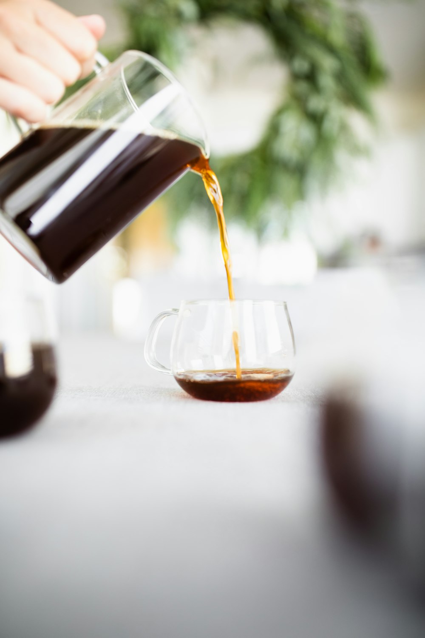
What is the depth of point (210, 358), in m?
0.44
